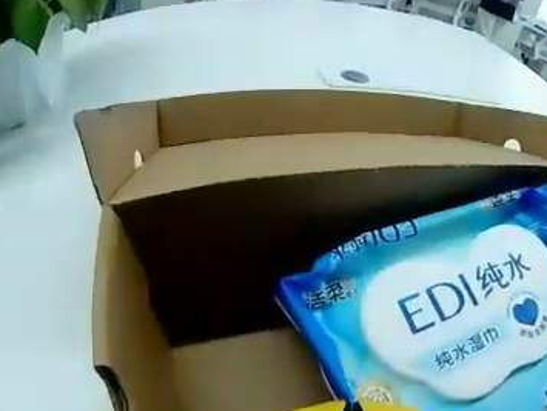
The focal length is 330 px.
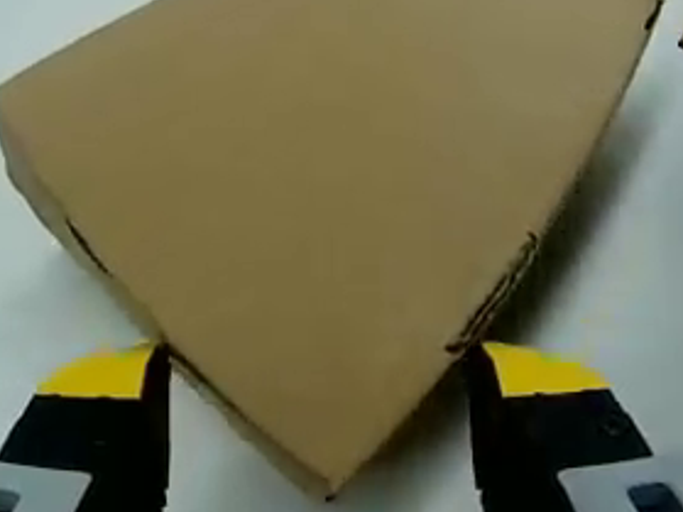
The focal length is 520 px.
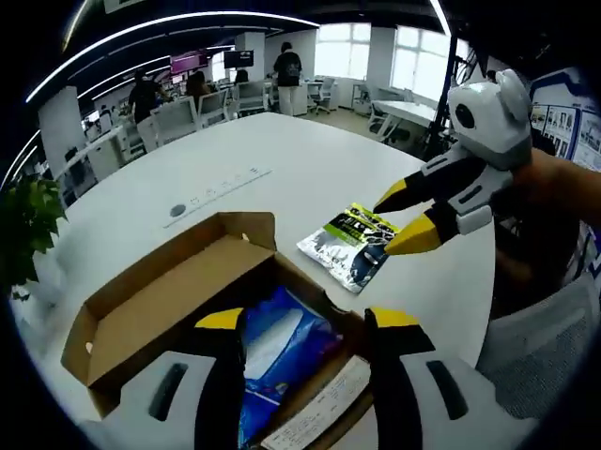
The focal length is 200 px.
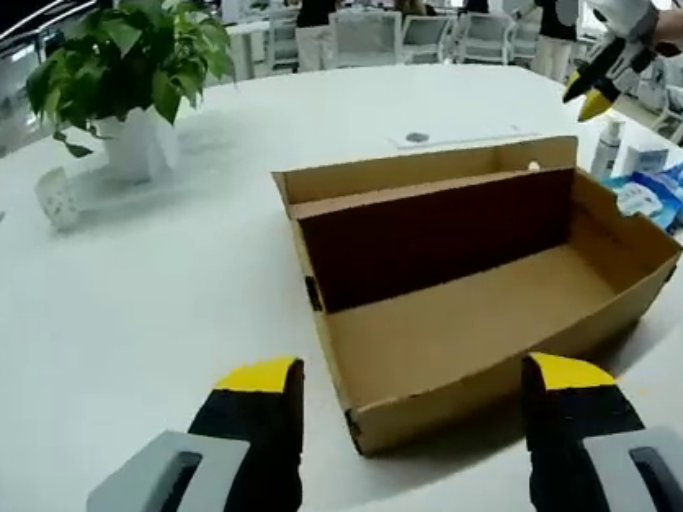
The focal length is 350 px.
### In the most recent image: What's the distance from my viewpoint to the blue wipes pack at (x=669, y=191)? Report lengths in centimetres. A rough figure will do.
32

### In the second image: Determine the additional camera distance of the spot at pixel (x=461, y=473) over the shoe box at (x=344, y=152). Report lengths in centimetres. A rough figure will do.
5

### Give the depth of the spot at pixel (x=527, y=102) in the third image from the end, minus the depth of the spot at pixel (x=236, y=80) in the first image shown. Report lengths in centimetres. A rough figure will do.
-24

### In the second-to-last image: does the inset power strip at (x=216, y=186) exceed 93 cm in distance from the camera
no

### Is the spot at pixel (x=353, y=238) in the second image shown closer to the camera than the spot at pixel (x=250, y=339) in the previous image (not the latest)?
yes

